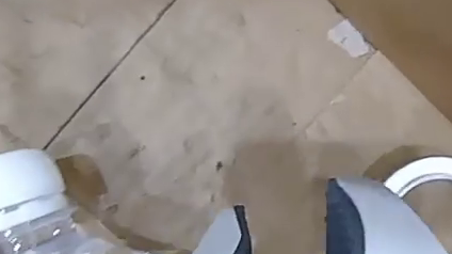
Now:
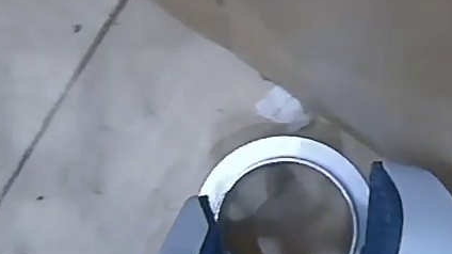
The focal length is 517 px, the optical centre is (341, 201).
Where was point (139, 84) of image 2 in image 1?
out of view
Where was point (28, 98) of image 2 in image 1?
out of view
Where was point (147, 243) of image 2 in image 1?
[223, 129]
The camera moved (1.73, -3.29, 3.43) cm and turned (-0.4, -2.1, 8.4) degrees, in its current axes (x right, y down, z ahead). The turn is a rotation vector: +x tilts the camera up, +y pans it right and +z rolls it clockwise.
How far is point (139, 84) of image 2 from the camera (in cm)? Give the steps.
Match in image 1: out of view, so can't triangulate
Estimated depth ≈ 14.4 cm
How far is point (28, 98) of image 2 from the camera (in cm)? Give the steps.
Match in image 1: out of view, so can't triangulate
Estimated depth ≈ 14.1 cm
